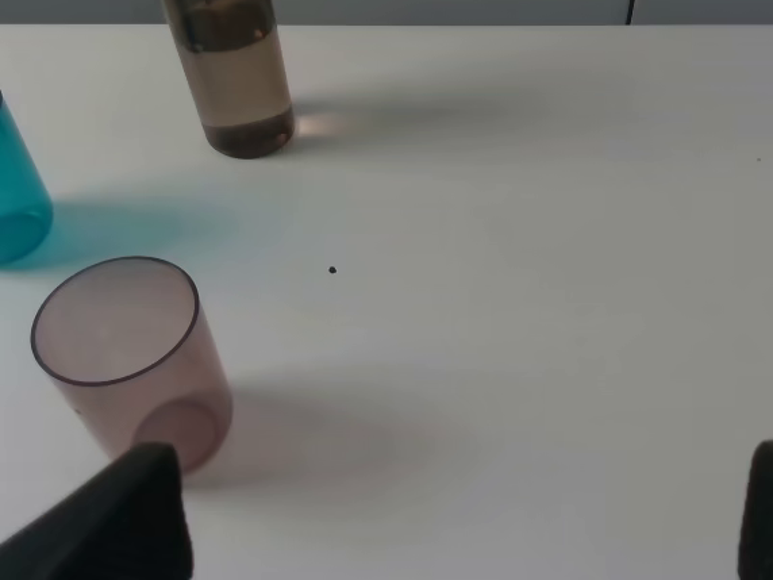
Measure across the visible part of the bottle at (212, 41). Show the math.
Actual size: about 6.1 cm
Endpoints: (177, 48), (276, 29)
Size in the image = sqrt((276 - 177)^2 + (48 - 29)^2) = 101 px
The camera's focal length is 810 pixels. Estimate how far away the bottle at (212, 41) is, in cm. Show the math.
Distance = focal length * actual size / size in the image = 810 * 6.1 / 101 = 48.9 cm
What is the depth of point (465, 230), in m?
0.497
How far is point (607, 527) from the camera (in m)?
0.364
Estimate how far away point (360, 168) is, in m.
0.544
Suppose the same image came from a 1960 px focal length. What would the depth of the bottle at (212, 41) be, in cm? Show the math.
Distance = focal length * actual size / size in the image = 1960 * 6.1 / 101 = 118.4 cm
